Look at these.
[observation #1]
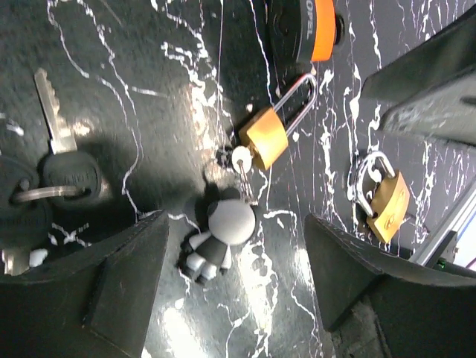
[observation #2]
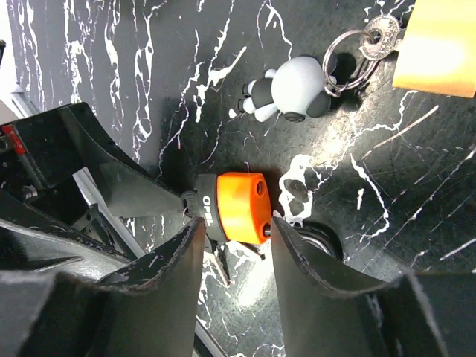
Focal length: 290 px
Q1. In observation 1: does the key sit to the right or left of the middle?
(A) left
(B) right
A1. (A) left

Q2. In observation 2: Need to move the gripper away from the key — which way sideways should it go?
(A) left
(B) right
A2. (A) left

